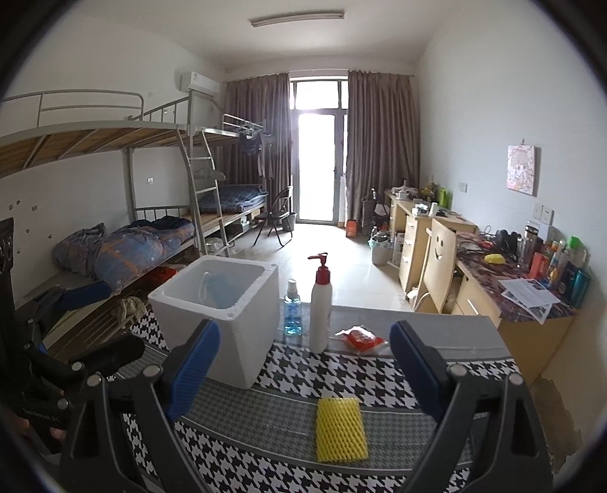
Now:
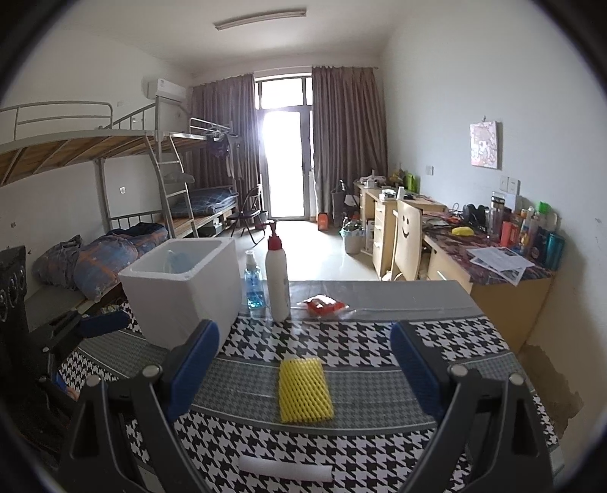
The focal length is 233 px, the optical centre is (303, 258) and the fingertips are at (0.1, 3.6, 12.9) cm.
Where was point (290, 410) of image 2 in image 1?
[326, 450]
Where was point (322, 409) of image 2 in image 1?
[358, 450]
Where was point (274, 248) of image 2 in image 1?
[322, 282]
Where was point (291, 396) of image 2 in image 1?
[329, 437]
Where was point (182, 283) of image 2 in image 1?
[226, 322]
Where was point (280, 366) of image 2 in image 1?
[318, 404]
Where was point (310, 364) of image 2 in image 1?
[349, 404]
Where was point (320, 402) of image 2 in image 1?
[356, 444]
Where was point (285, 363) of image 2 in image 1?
[324, 401]
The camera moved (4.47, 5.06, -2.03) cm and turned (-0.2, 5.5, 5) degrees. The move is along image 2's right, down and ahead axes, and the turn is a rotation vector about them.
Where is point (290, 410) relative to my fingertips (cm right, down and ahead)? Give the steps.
In image 1: (326, 450)
Lens distortion: too large to triangulate
Depth by eye ≈ 23.6 cm
Right of the camera ≈ -1.7 cm
Down from the camera ≈ 18.3 cm
Offset = (right, down, depth) − fingertips = (-1.7, 18.3, 23.6) − (0.1, 3.6, 12.9) = (-1.8, 14.7, 10.7) cm
Between the fingers? no
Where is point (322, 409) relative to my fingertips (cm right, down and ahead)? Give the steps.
In image 1: (358, 450)
Lens distortion: too large to triangulate
Depth by eye ≈ 23.4 cm
Right of the camera ≈ 2.3 cm
Down from the camera ≈ 18.0 cm
Offset = (right, down, depth) − fingertips = (2.3, 18.0, 23.4) − (0.1, 3.6, 12.9) = (2.2, 14.4, 10.5) cm
Between the fingers? no
